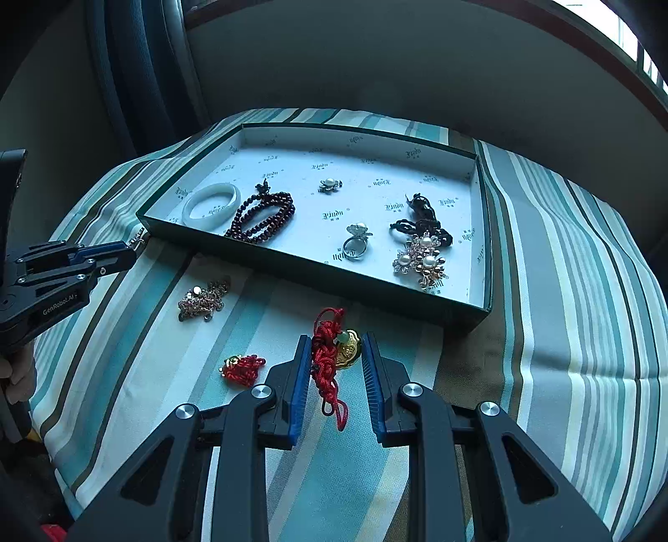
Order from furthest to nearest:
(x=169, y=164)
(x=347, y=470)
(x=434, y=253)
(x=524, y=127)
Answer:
1. (x=524, y=127)
2. (x=169, y=164)
3. (x=434, y=253)
4. (x=347, y=470)

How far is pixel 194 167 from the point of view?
10.49 inches

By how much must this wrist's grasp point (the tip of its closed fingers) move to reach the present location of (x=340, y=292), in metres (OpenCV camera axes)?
(0.001, -0.028, 0.046)

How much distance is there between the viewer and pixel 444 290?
18.1 cm

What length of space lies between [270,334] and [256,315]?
19mm

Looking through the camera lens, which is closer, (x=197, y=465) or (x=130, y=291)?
(x=197, y=465)

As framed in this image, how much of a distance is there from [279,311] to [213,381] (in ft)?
0.23

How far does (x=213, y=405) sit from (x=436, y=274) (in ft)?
0.58

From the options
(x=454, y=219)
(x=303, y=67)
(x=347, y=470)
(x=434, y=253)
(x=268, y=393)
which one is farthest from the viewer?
(x=303, y=67)

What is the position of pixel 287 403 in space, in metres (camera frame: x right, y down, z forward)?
(-0.016, 0.040, 0.075)

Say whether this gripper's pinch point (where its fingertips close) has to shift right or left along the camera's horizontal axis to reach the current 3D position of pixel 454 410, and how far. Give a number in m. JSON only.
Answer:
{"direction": "right", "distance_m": 0.039}

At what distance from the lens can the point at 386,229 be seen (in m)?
0.22

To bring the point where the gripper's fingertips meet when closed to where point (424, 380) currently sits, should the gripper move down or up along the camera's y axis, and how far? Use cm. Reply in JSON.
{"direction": "down", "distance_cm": 2.7}

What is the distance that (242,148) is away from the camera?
329 mm

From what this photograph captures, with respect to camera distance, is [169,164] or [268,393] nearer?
[268,393]

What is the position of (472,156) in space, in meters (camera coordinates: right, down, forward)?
(0.159, -0.144, 0.243)

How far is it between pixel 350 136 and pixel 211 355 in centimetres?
28.6

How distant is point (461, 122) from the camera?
0.55m

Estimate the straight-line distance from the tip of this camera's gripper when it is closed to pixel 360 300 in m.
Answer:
0.05

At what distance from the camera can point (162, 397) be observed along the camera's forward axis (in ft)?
0.46

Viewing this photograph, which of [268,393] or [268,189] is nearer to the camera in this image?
[268,393]

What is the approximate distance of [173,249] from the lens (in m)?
0.22

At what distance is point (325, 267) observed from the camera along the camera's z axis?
15.6 centimetres

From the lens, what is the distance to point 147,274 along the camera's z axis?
20.3 centimetres

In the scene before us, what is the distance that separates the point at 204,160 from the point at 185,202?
0.07 meters

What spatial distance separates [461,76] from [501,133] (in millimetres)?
194

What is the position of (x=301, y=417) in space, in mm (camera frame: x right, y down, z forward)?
(-12, 47, 77)
